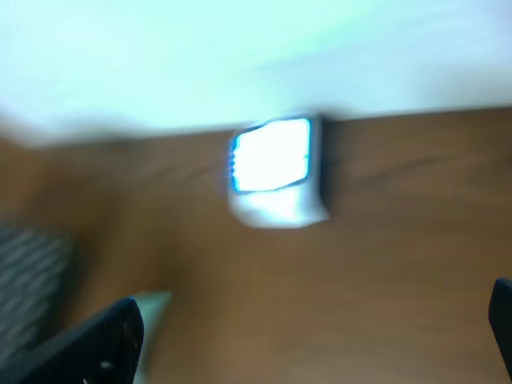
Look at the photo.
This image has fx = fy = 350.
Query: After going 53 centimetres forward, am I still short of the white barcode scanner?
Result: No.
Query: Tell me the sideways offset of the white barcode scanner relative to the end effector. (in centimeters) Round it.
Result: Left 4 centimetres.
